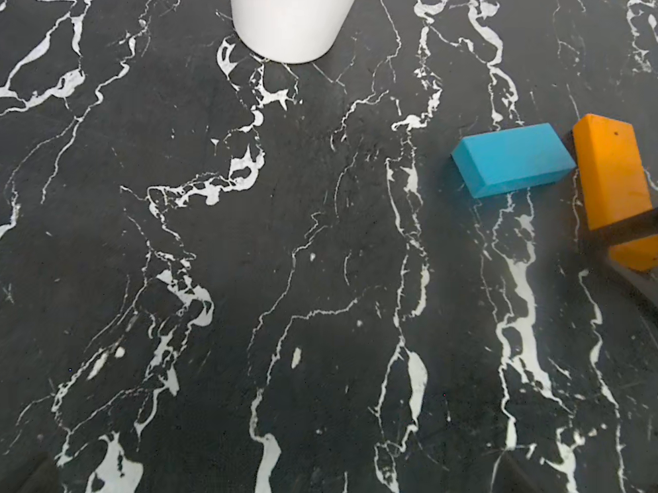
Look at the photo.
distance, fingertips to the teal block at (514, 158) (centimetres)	21.2
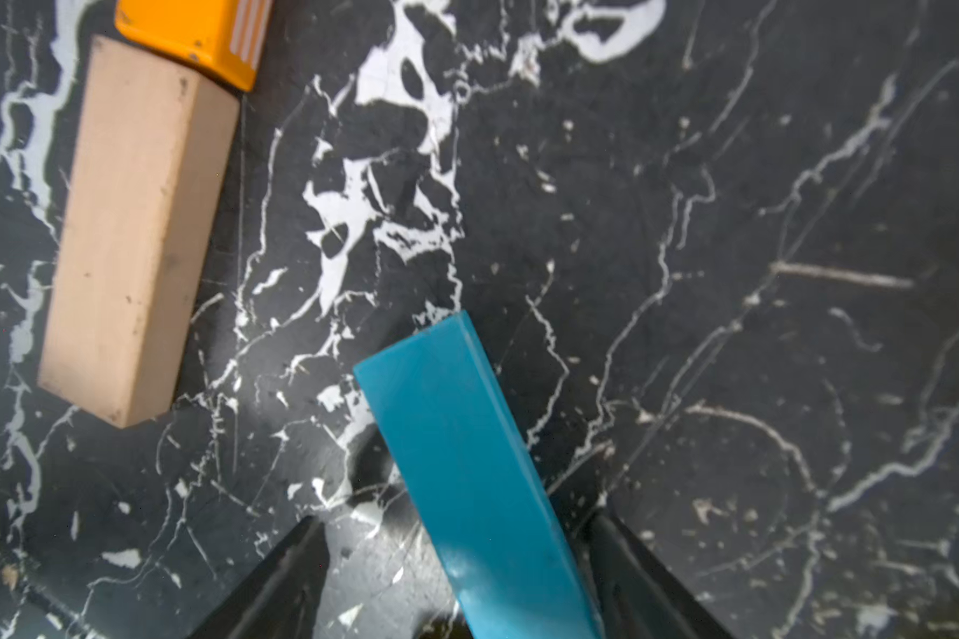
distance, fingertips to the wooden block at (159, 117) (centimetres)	12.2
